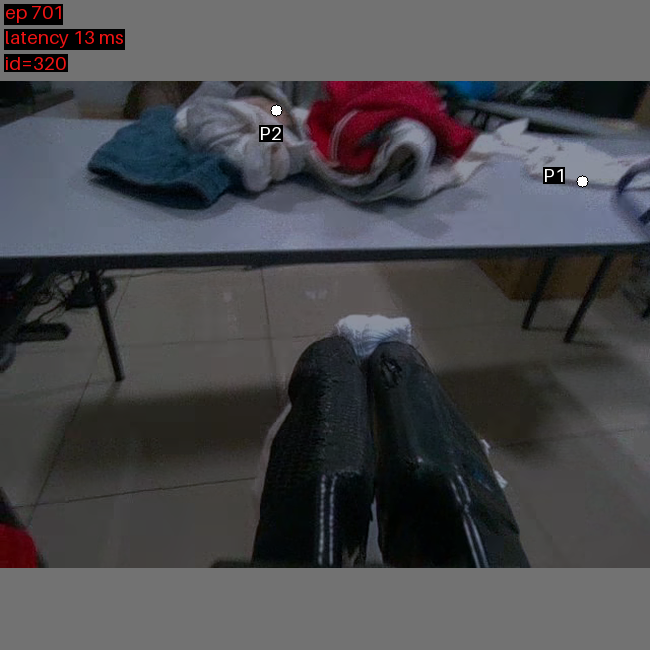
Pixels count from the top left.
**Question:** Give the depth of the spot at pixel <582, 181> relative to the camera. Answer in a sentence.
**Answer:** Relative to the camera, the spot at pixel <582, 181> sits at a depth of 66.3cm.

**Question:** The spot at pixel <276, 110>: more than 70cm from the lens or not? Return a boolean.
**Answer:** False

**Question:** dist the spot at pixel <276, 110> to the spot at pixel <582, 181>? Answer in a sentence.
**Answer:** The segment joining the spot at pixel <276, 110> and the spot at pixel <582, 181> has a length of 49.4cm.

